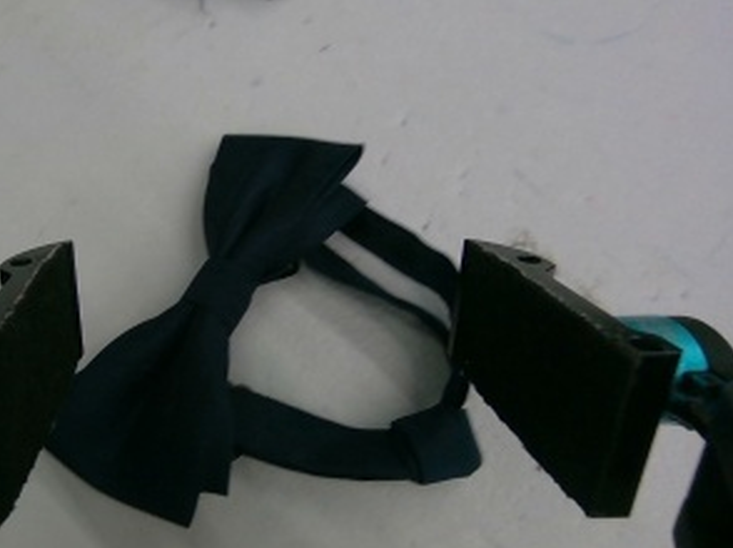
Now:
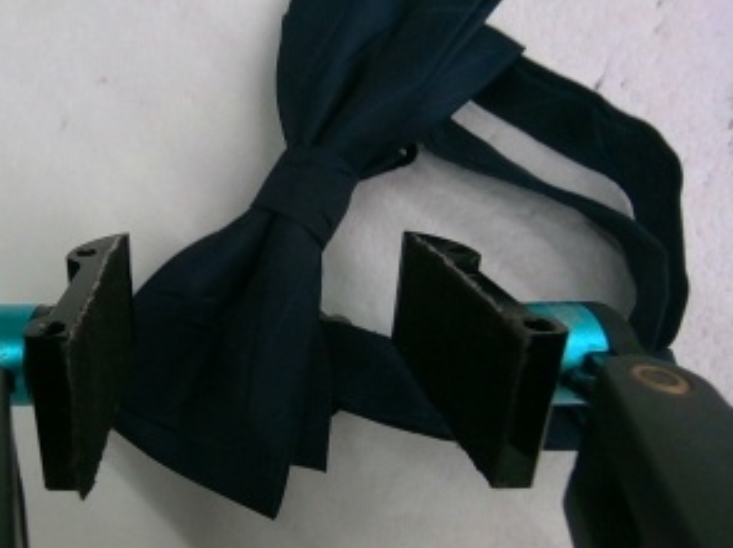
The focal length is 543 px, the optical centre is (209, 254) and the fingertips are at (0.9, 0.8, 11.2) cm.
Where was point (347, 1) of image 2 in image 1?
[254, 160]
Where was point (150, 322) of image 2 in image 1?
[100, 382]
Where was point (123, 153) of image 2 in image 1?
[85, 257]
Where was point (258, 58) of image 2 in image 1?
[190, 194]
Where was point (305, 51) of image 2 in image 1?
[224, 192]
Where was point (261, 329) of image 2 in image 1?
[184, 389]
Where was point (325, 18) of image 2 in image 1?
[239, 171]
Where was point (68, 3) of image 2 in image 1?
[50, 145]
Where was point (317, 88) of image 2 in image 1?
[231, 219]
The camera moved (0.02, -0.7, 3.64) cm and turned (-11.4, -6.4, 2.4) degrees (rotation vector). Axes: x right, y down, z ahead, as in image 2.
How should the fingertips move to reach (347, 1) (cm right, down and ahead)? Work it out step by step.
Match in image 1: (254, 160)
Lens distortion: small
Corrected for the turn = (254, 160) rotated by (11.4, 6.4, -2.4) degrees = (314, 37)
Shift in y = 37 - 1 = 36 px
Pixels from centre = 37 - 254 = -217 px
Depth = (focal length * move down - pixels from centre * move ahead) / shift = (543 * (-0.7) - (-217) * 3.64) / 36 = (-380.1 - (-789.88)) / 36 = 409.78 / 36 = 11.4 cm
Right of the camera = (x - centre x) * depth / focal length = (347 - 209) * 11.4 / 543 = 2.9 cm
Down from the camera = (y - centre y) * depth / focal length = (1 - 254) * 11.4 / 543 = -5.3 cm
From the fingertips = (right, down, depth) - fingertips = (2.9, -5.3, 11.4) - (0.9, 0.8, 11.2) = (2.0, -6.1, 0.2) cm
Between the fingers? no
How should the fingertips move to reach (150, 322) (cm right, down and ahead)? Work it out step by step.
Match in image 1: (100, 382)
Lens distortion: small
Corrected for the turn = (100, 382) rotated by (11.4, 6.4, -2.4) degrees = (167, 274)
Shift in y = 274 - 322 = -48 px
Pixels from centre = 274 - 254 = 20 px
Depth = (focal length * move down - pixels from centre * move ahead) / shift = (543 * (-0.7) - 20 * 3.64) / (-48) = (-380.1 - 72.8) / (-48) = -452.9 / (-48) = 9.4 cm
Right of the camera = (x - centre x) * depth / focal length = (150 - 209) * 9.4 / 543 = -1.0 cm
Down from the camera = (y - centre y) * depth / focal length = (322 - 254) * 9.4 / 543 = 1.2 cm
From the fingertips = (right, down, depth) - fingertips = (-1.0, 1.2, 9.4) - (0.9, 0.8, 11.2) = (-1.9, 0.4, -1.8) cm
Between the fingers? yes
